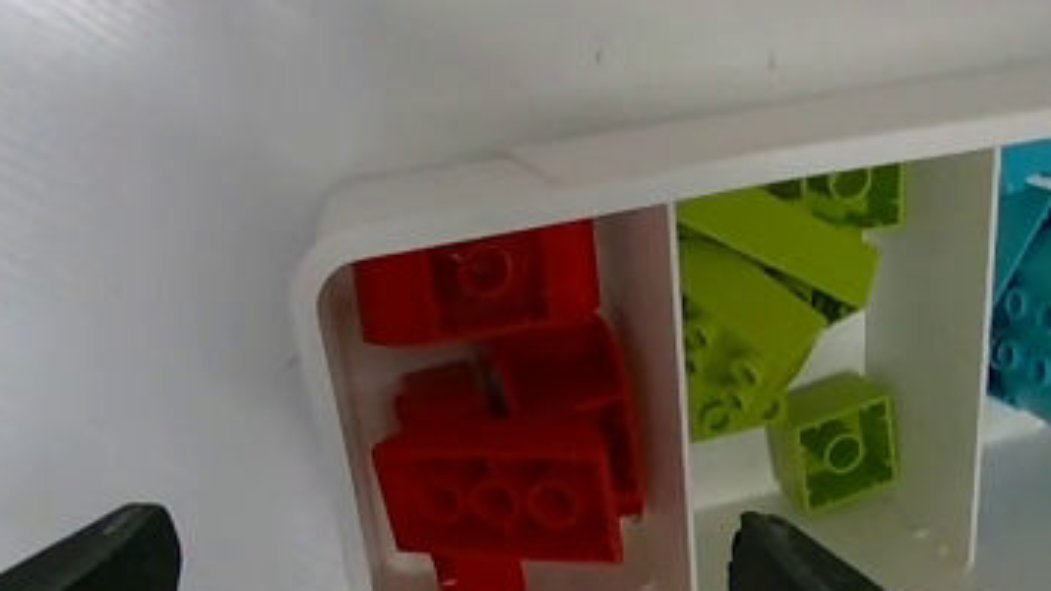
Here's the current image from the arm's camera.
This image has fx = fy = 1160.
The small curved lime green brick @ [831, 447] width?
Approximately 3.7 cm.
